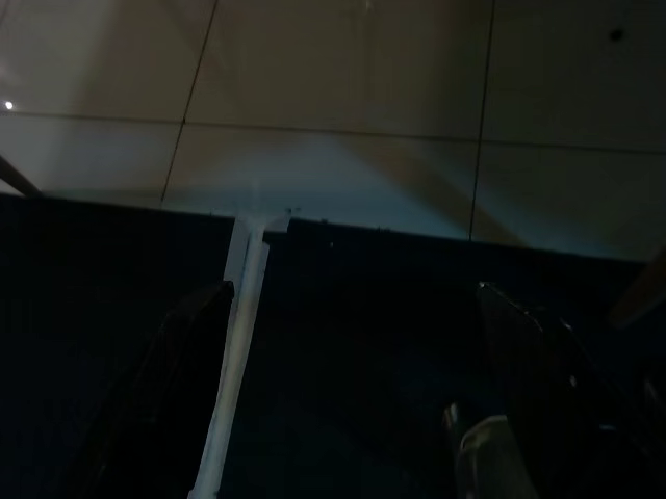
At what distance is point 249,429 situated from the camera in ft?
2.22

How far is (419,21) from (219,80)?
41.7 cm

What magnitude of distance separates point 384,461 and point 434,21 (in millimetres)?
797

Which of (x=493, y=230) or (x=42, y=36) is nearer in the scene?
(x=493, y=230)

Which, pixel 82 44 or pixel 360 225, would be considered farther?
pixel 82 44

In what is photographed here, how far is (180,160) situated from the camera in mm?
831

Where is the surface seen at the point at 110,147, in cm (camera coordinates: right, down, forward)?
(-45.4, -21.5, 85.9)

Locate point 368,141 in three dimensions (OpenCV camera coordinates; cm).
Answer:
(6.6, -20.5, 78.4)

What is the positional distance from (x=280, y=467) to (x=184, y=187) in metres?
0.53

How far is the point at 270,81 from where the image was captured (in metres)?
0.84

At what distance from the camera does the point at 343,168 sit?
2.547 feet

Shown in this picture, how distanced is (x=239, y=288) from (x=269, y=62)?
45.9cm

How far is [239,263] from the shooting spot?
752 millimetres

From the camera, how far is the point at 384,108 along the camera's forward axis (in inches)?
31.33

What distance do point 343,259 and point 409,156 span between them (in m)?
0.23

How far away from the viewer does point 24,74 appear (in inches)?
36.58

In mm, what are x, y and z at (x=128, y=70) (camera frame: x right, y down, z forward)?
(-434, -387, 891)

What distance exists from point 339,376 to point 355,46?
0.63 m

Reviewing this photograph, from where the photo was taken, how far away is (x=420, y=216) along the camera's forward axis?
2.403ft

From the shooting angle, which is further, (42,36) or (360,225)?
(42,36)

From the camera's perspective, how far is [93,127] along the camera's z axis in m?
0.88
